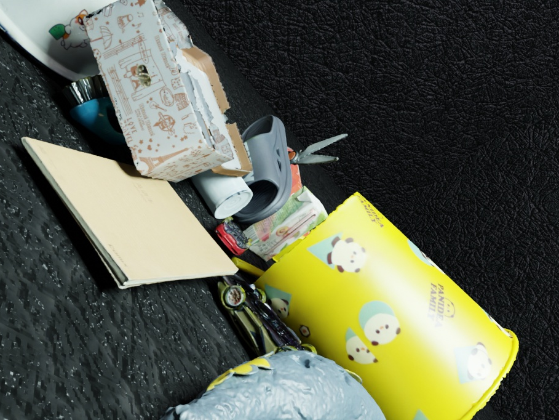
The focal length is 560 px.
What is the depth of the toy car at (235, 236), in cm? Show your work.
Edge pixels: (221, 223), (244, 252)
Actual size across the line of sight ≈ 4.9 cm
Size in the image = √((244 - 221)² + (252 - 223)²) = 37 px
Distance from the camera = focal length × actual size / size in the image = 560 × 4.9 / 37 = 74.2 cm
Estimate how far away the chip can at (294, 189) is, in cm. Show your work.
Edge pixels: (291, 148), (271, 259)
Actual size across the line of sight ≈ 19.3 cm
Size in the image = √((291 - 271)² + (259 - 148)²) = 113 px
Distance from the camera = focal length × actual size / size in the image = 560 × 19.3 / 113 = 95.6 cm
